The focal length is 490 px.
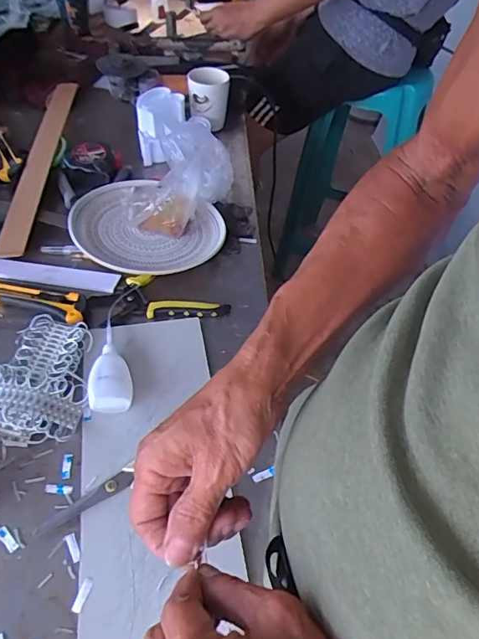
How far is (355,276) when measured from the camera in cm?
36.9

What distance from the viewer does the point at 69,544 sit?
1.419ft

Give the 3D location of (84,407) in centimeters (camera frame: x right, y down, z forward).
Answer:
(-16.1, 9.2, 51.5)

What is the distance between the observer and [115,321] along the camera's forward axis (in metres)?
0.60

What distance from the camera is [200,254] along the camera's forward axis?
67.3cm

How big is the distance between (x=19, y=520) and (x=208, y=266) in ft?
1.22

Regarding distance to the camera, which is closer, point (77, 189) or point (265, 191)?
point (77, 189)

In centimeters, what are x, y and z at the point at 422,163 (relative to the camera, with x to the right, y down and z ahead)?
(14.0, -11.9, 37.7)

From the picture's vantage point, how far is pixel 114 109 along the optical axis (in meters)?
0.95

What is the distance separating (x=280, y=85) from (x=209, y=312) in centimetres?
87.9

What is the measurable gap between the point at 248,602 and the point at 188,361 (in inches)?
13.58

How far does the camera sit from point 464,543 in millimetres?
207

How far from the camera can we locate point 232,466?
0.29m

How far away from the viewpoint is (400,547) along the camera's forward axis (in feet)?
0.69

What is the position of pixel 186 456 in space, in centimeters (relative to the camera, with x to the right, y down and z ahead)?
(-3.2, 8.3, 30.1)

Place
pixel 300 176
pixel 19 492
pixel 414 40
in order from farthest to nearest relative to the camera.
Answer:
pixel 300 176 → pixel 414 40 → pixel 19 492

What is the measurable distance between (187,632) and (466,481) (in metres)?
0.14

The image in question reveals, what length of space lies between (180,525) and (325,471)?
97 mm

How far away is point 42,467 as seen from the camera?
0.48 m

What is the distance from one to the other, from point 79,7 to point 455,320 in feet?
3.89

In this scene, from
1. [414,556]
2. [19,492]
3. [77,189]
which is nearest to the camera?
[414,556]

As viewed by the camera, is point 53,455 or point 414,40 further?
point 414,40

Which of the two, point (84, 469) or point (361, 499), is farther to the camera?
point (84, 469)
